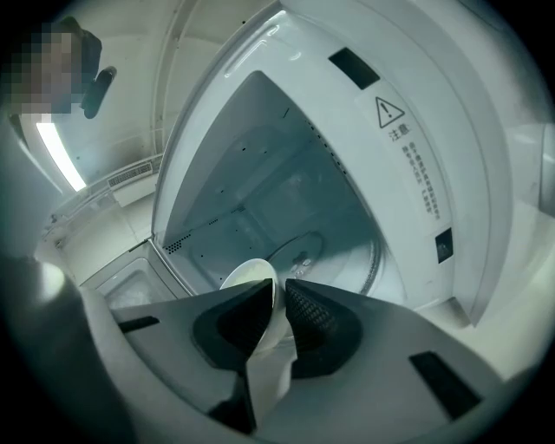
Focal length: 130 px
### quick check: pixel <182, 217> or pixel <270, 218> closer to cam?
pixel <182, 217>

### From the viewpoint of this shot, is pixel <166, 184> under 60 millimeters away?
No.

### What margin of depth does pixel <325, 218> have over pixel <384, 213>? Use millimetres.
250

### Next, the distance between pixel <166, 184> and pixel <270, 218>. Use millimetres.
287

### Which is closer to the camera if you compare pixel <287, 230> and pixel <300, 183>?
pixel <300, 183>

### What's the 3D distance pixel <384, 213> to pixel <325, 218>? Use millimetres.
257

